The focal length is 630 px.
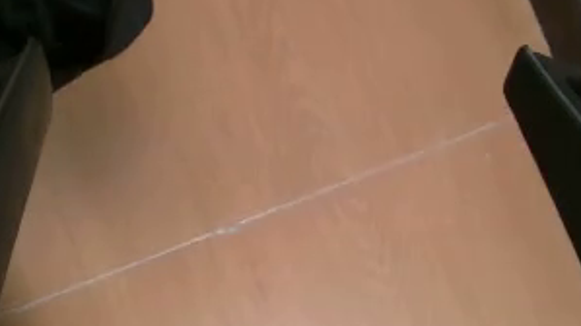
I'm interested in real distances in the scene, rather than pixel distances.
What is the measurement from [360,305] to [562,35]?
36.6cm

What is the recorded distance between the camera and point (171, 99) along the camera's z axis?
0.678m

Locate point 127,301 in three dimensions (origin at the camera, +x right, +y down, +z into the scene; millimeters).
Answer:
(-175, 148, 673)

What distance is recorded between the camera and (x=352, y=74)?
27.60 inches

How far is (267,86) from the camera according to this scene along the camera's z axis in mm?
690

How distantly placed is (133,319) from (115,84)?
253 millimetres

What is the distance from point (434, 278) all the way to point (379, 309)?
69 millimetres

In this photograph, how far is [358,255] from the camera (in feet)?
2.306

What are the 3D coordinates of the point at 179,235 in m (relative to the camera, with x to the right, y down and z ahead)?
(-0.120, 0.078, 0.680)

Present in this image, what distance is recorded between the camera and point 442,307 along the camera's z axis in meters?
0.714

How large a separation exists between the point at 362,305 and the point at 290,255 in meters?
0.095

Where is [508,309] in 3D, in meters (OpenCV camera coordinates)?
(0.236, 0.158, 0.724)

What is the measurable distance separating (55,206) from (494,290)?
1.598 ft

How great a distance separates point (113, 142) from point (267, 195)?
0.580 ft

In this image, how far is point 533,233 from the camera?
726 millimetres

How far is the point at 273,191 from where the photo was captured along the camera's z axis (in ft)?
2.268

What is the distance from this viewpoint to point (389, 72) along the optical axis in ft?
2.317

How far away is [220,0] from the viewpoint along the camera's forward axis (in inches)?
26.94
